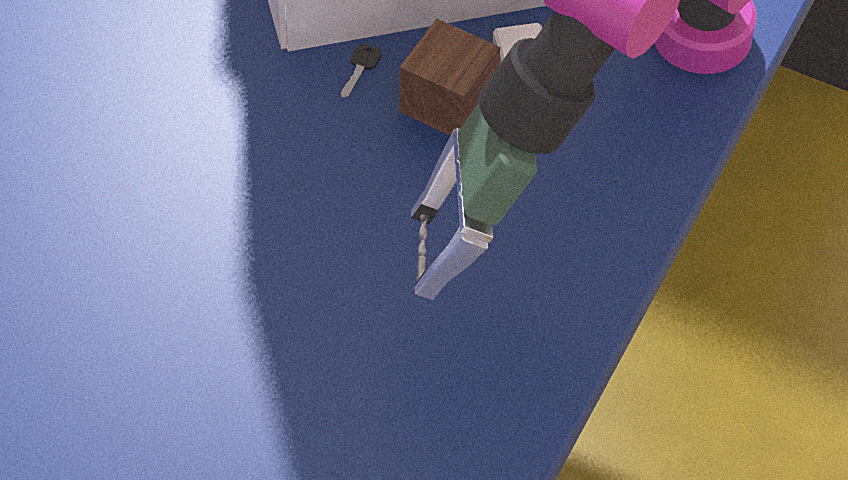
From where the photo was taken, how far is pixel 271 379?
1607 mm

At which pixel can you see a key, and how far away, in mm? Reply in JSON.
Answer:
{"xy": [361, 64], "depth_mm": 1767}

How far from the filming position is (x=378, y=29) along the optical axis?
70.19 inches

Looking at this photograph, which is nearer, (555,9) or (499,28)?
(555,9)

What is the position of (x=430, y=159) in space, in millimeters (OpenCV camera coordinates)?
(5, -60, 1720)

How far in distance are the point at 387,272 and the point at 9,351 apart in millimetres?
274

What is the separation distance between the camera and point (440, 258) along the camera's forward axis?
1511mm

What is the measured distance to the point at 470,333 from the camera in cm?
163.2

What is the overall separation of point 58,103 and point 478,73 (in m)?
0.321

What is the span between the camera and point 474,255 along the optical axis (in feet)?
4.904

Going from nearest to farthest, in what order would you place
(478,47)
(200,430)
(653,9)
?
(653,9), (200,430), (478,47)

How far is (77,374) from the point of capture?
5.272ft

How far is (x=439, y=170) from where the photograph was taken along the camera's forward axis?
1567 mm

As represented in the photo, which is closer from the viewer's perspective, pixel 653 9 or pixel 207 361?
pixel 653 9

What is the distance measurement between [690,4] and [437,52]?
197mm

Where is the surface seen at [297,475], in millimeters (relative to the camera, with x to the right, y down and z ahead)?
(-86, 160, 1564)

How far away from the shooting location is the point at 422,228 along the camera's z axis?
5.175 ft

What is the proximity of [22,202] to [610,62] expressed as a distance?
0.460 m
